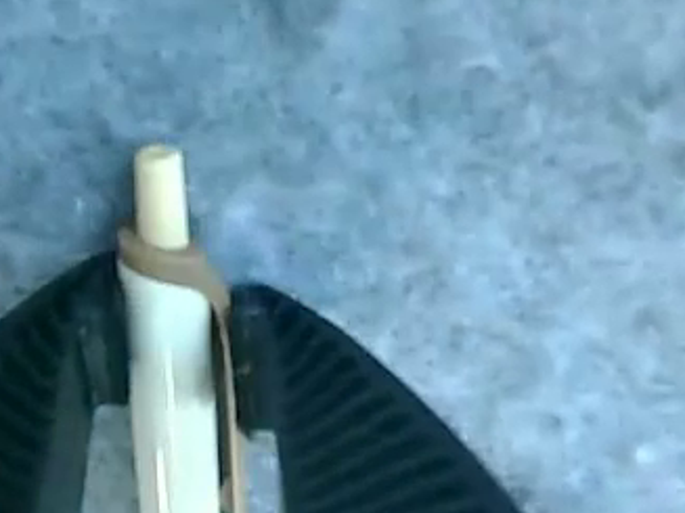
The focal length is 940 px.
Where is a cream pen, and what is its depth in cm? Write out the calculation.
Position in the image: (172, 453)
Edges: (131, 386), (232, 378)
Apparent size = √((232 - 131)² + (386 - 378)²) = 101 px
Actual size ≈ 1.2 cm
Distance from the camera = focal length · actual size / apparent size = 940 · 1.2 / 101 = 11.2 cm
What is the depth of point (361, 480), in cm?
8.7
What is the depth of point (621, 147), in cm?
10.7
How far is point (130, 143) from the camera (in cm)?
10.8
